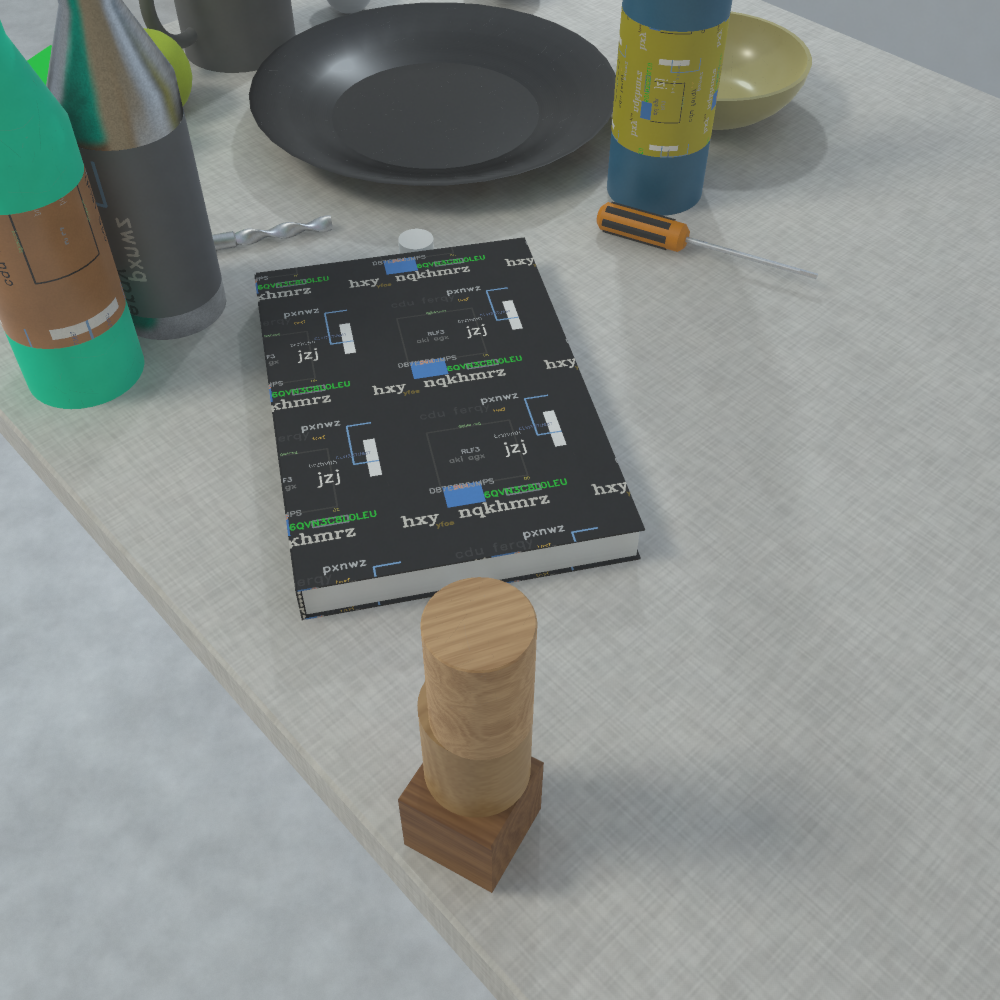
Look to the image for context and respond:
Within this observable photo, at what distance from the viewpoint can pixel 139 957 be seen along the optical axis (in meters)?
1.143

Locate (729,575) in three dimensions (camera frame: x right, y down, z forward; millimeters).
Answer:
(102, 34, 492)

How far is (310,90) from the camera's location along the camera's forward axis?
760 millimetres

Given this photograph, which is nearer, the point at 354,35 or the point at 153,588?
the point at 153,588

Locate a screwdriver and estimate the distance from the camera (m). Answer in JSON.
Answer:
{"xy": [666, 233], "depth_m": 0.642}

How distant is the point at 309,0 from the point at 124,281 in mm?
417

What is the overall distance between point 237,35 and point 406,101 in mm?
132

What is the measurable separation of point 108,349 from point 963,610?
420 millimetres

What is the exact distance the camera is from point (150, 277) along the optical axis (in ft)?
1.863

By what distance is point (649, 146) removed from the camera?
25.38 inches

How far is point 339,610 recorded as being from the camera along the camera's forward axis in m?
0.477

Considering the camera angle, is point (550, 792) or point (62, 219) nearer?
point (550, 792)

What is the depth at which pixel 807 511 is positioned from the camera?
0.517 meters

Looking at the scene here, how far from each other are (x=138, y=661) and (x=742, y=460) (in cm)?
104.5

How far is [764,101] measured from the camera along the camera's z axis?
2.296ft

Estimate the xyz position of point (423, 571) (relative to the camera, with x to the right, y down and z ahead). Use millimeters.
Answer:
(-33, 31, 472)

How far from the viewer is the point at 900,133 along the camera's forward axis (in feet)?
2.438

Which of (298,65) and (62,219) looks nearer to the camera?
(62,219)

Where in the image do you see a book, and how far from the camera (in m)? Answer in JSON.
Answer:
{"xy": [433, 428], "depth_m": 0.524}
